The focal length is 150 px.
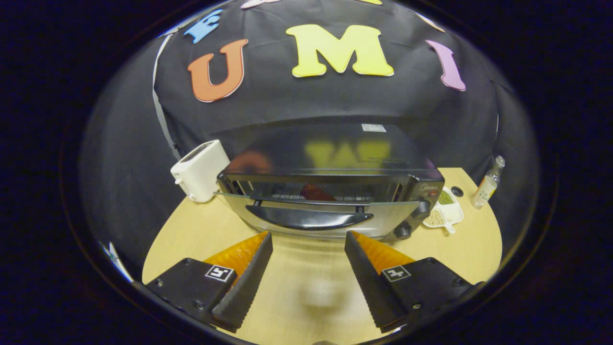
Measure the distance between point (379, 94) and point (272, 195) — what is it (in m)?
0.51

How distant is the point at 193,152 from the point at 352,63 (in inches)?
26.55

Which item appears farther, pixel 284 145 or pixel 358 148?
pixel 284 145

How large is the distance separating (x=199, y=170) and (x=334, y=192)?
0.41m

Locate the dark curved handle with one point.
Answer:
(311, 219)

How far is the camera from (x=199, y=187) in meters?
0.40

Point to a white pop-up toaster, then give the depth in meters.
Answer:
(200, 170), 0.398 meters

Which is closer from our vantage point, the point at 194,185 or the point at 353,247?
the point at 353,247

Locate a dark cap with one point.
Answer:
(457, 191)

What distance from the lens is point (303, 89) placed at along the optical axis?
1.499 feet

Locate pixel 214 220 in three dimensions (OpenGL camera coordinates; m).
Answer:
(-0.286, -0.157, -0.371)

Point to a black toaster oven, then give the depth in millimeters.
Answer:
(330, 163), 203 millimeters

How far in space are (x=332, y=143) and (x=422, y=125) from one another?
1.552 feet

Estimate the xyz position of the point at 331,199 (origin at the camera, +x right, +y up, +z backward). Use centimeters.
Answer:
(4.7, -6.4, -34.1)

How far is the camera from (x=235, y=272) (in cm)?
6.9

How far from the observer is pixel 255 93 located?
0.47 m

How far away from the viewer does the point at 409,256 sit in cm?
22.4

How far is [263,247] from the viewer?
0.381 feet

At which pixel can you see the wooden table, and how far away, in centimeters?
[196, 230], 33.5 centimeters

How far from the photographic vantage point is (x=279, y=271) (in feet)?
0.78

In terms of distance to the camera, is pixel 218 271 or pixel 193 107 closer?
pixel 218 271

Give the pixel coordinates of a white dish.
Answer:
(445,211)

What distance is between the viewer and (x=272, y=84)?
44.8 centimetres
